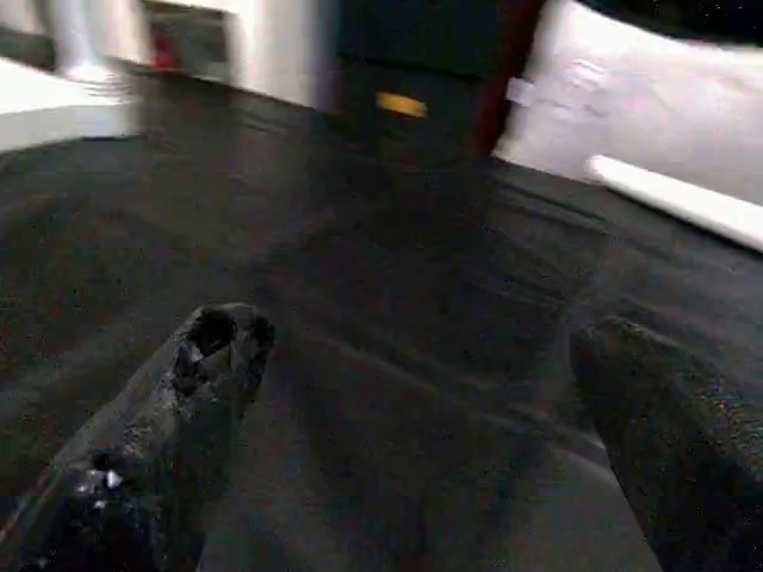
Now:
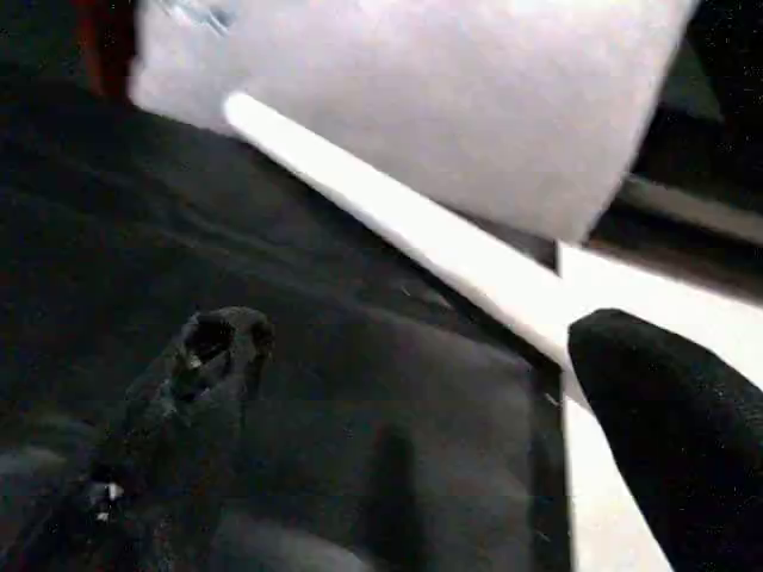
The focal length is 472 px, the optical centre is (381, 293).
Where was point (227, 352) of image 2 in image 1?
on the gripper
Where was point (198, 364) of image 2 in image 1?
on the gripper
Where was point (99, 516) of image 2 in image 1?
on the gripper
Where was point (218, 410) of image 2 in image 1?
on the gripper
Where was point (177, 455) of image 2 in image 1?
on the gripper
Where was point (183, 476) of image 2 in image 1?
on the gripper
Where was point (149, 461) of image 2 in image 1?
on the gripper
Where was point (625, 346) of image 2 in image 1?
on the gripper
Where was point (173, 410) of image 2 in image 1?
on the gripper
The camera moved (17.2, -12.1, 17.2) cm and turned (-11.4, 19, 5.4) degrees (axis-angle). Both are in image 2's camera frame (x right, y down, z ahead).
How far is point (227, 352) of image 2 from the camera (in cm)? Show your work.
Same point in image 1: it moves with the camera, so can't triangulate
Estimated depth ≈ 8.2 cm
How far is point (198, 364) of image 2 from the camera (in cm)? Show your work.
Same point in image 1: it moves with the camera, so can't triangulate
Estimated depth ≈ 7.8 cm
